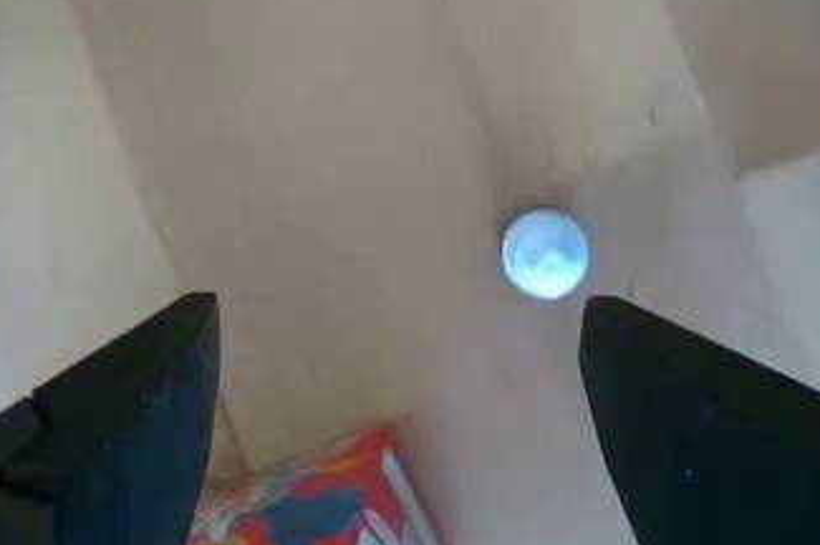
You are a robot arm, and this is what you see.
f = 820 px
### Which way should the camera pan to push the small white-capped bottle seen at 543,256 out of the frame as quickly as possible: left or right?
left

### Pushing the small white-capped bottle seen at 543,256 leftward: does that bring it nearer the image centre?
yes

